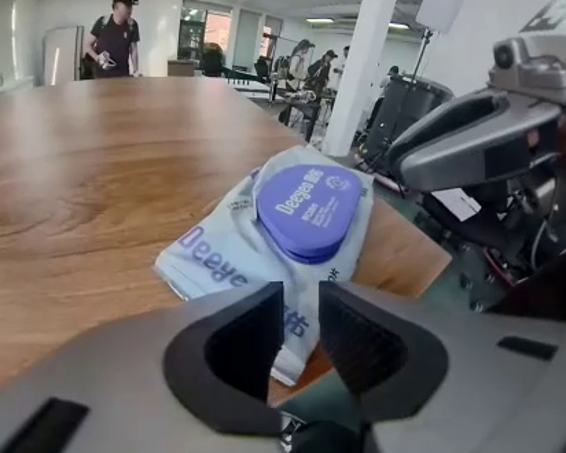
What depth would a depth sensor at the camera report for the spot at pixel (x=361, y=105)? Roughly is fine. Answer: 1869 millimeters
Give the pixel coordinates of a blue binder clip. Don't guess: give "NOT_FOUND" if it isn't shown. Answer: NOT_FOUND
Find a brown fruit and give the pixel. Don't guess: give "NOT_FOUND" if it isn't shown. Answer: NOT_FOUND
